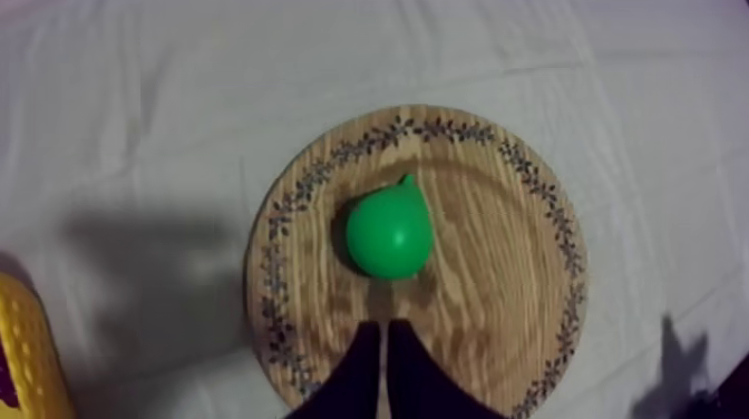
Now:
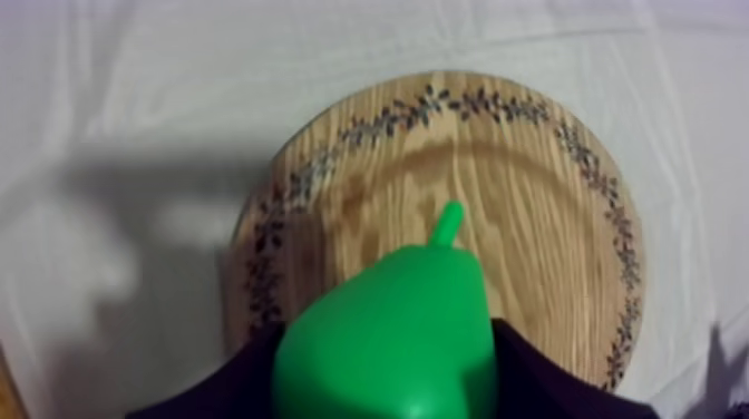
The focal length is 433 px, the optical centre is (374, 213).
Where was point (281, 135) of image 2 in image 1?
[289, 154]
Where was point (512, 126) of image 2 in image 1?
[463, 145]
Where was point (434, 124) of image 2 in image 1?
[402, 144]
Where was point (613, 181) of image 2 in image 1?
[552, 187]
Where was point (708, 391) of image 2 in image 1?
[665, 377]
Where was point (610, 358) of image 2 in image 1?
[560, 336]
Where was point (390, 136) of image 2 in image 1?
[369, 154]
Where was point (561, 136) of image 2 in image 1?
[504, 152]
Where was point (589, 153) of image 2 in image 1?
[529, 165]
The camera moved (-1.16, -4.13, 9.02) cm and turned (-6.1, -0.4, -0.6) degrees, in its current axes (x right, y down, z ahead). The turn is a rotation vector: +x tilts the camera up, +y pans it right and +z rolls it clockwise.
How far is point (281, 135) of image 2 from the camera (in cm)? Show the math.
Same point in image 1: (289, 154)
Lens distortion: small
With the camera's turn undone = (289, 154) rotated by (6.1, 0.4, 0.6) degrees = (291, 105)
Shift in y = 105 − 135 = -30 px
Pixels from centre = 105 − 213 = -108 px
Depth = (focal length × move down − pixels from centre × move ahead) ÷ shift = (433 × (-4.13) − (-108) × 9.02) ÷ (-30) = (-1788.29 − (-974.16)) ÷ (-30) = -814.13 ÷ (-30) = 27.1 cm
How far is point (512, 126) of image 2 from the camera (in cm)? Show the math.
Same point in image 1: (463, 145)
Lens distortion: too large to triangulate
Depth by eye ≈ 29.6 cm
